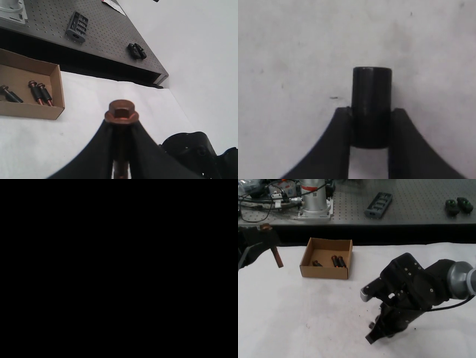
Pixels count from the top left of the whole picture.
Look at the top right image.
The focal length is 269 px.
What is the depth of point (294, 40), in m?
0.145
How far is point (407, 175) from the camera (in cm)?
7.4
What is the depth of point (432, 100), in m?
0.137
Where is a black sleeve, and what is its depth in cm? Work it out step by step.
Location: (371, 92)
Edge pixels: (368, 148), (373, 67)
Size in pixels = sqrt((373 - 368)^2 + (148 - 67)^2) = 81 px
Real size ≈ 3.4 cm
Depth = focal length * real size / size in pixels = 269 * 3.4 / 81 = 11.3 cm
